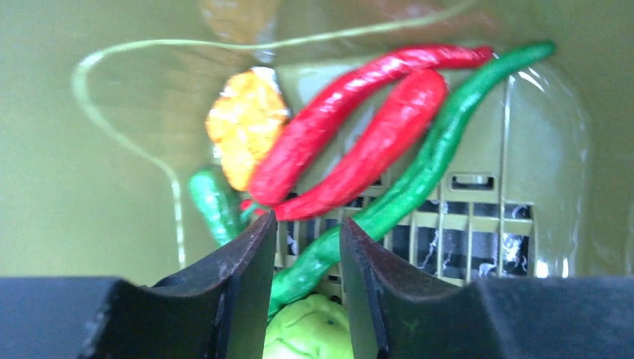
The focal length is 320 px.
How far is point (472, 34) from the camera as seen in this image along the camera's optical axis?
0.151 meters

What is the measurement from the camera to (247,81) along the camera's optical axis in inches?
8.34

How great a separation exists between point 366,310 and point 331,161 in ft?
0.435

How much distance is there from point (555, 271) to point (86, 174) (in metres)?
0.261

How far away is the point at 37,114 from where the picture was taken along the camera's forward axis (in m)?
0.150

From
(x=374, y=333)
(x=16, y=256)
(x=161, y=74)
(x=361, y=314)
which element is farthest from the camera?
(x=161, y=74)

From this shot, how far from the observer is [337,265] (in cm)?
22.6

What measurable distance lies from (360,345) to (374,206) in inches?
3.35

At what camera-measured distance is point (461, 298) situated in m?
0.040

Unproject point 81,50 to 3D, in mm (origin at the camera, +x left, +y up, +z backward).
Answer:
(108, 62, -150)

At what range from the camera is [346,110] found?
0.618 feet

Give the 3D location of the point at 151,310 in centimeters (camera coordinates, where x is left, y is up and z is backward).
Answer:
(2.3, -1.8, -4.5)

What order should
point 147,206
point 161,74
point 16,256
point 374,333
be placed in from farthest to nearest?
point 147,206 > point 161,74 > point 16,256 > point 374,333

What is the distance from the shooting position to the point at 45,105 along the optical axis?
0.151 metres

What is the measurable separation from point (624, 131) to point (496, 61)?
2.34 inches

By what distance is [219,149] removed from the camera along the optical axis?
0.798 ft

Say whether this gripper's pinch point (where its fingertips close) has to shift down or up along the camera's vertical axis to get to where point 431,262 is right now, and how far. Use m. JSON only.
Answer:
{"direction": "down", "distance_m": 0.031}

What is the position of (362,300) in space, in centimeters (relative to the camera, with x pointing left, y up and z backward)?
(-1.7, -3.8, -10.5)

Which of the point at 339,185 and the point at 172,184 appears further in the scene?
the point at 172,184

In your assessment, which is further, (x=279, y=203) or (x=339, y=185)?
(x=279, y=203)

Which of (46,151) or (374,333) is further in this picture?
(46,151)

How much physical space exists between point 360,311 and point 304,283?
4.17 inches

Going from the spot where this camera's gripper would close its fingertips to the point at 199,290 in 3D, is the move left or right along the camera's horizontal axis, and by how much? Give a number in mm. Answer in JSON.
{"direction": "left", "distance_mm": 21}

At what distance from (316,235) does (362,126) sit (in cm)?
8.3

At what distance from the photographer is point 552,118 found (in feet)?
0.535

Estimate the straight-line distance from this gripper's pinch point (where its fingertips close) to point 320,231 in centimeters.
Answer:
8.1

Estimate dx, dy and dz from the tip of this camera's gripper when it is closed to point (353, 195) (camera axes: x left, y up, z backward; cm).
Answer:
(-2.7, 1.1, -4.3)
